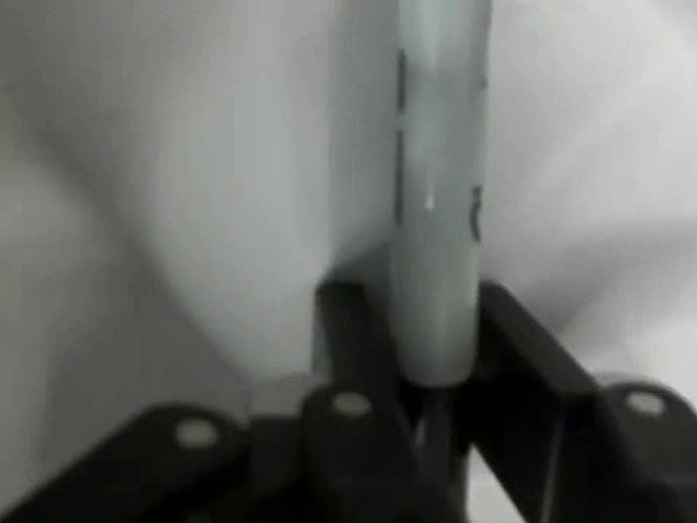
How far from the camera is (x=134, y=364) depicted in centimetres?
15.6

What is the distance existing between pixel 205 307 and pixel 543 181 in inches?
2.15

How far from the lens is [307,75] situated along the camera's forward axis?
15.5cm

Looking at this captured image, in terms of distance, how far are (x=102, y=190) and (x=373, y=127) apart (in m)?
0.04

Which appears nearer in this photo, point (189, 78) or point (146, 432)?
point (146, 432)

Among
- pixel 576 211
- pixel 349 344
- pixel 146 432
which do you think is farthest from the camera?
pixel 576 211

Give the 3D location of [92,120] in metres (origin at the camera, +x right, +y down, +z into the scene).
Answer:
(-0.034, -0.019, 0.138)

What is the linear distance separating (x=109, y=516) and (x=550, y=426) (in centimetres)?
5.8

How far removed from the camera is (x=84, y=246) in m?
0.15

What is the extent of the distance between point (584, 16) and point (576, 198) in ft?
0.09

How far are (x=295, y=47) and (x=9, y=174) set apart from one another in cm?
4.6

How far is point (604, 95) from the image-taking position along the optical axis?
0.16 m

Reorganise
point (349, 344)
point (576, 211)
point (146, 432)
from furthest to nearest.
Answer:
point (576, 211) > point (349, 344) > point (146, 432)

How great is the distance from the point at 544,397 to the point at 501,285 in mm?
38

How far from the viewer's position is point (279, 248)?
0.17 meters

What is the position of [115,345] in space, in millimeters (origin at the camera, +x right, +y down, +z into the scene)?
(-34, 12, 153)

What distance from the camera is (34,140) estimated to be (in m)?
0.13

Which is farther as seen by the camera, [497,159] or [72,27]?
[497,159]

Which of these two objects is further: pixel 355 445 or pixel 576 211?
pixel 576 211

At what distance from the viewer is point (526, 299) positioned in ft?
0.58

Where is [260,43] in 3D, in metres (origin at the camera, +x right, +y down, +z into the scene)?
(-0.012, -0.030, 0.150)

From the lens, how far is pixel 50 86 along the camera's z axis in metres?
0.13

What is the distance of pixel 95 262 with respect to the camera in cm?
14.8
